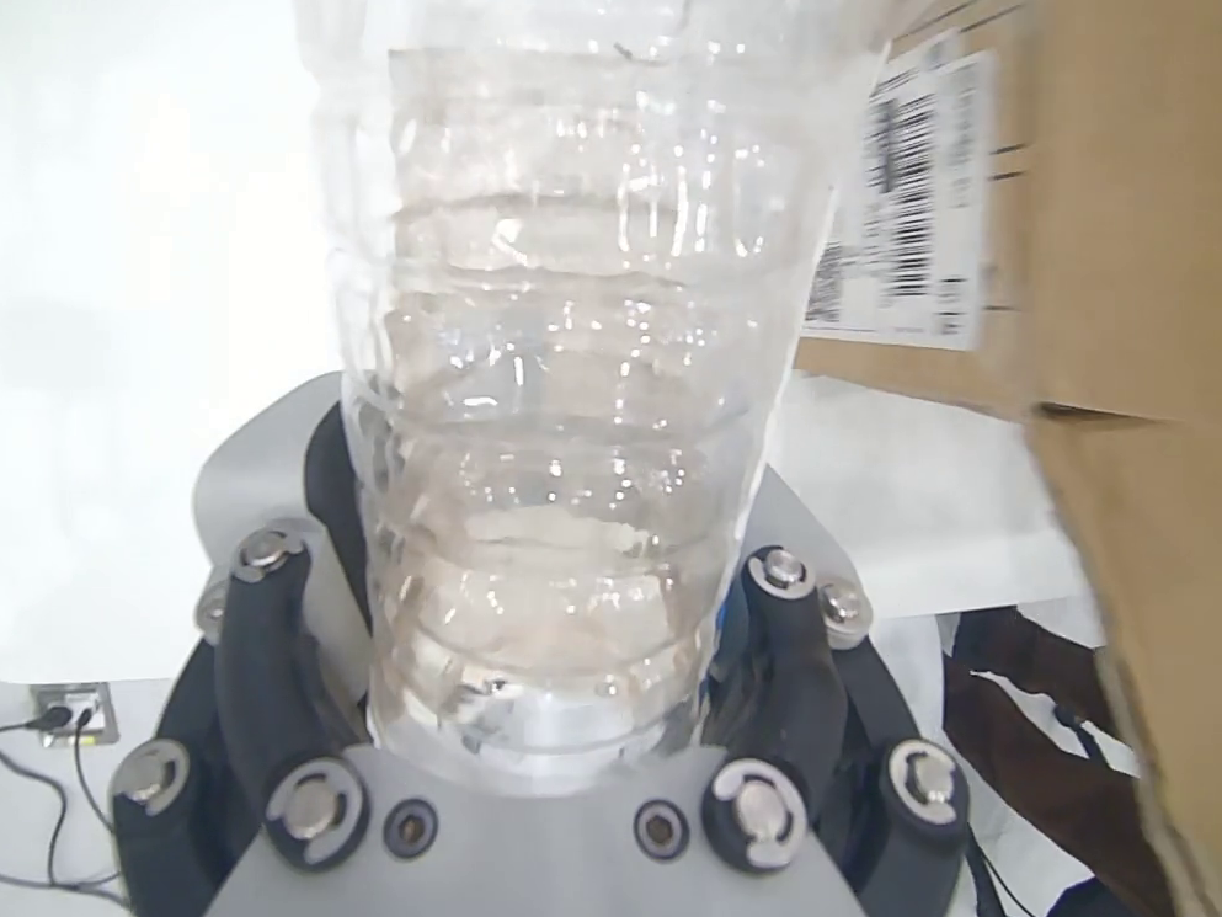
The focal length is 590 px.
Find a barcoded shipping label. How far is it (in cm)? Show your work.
Pixel: (900, 275)
Edge pixels: (891, 342), (925, 44)
Apparent size = sqrt((925 - 891)^2 + (342 - 44)^2) = 300 px
Actual size ≈ 8.2 cm
Depth = focal length * actual size / apparent size = 590 * 8.2 / 300 = 16.1 cm
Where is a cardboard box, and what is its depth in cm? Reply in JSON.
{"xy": [1168, 257], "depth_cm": 10.9}
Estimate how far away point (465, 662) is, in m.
0.080
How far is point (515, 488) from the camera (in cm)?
7.6
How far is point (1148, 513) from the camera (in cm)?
13.3
